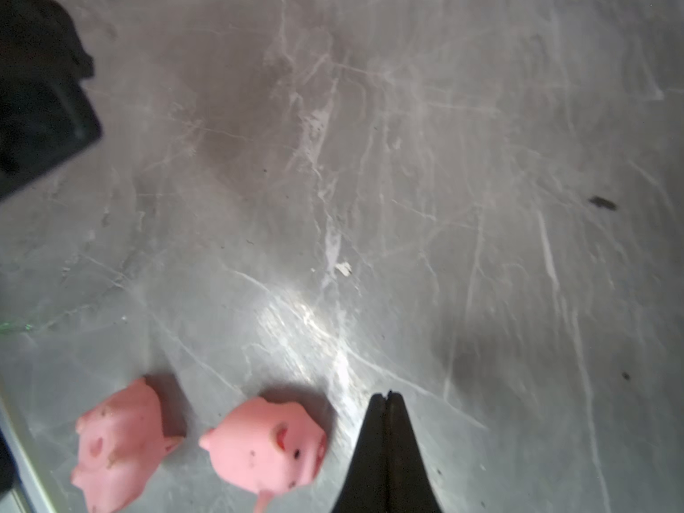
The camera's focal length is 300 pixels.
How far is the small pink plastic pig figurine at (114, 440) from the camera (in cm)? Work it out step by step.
Actual span ≈ 4.0 cm
Edges: (94, 408), (144, 488)
Span in the image = sqrt((144 - 94)^2 + (488 - 408)^2) = 94 px
Distance from the camera = focal length * actual span / span in the image = 300 * 4.0 / 94 = 12.8 cm
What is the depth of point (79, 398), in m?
0.166
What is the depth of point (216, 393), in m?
0.152
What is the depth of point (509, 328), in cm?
13.1
